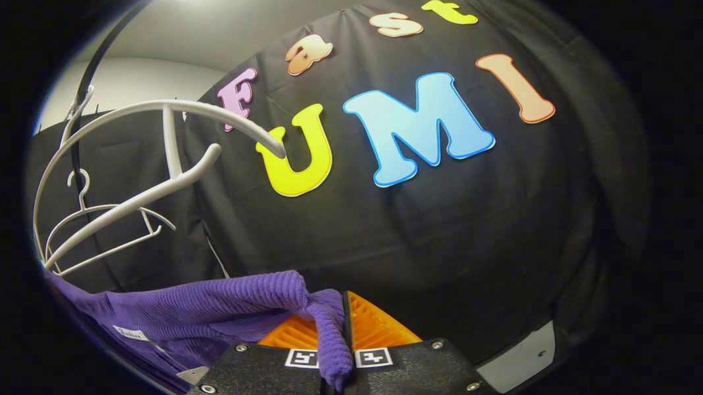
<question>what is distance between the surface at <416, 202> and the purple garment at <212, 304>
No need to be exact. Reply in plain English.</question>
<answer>My estimate is 471 mm.</answer>
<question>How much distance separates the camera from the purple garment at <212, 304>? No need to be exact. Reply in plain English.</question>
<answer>Close to 94 mm.</answer>
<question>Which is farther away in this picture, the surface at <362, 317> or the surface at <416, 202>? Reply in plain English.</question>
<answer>I'd go with the surface at <416, 202>.</answer>
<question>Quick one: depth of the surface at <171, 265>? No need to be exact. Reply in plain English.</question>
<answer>Its depth is about 622 mm.</answer>
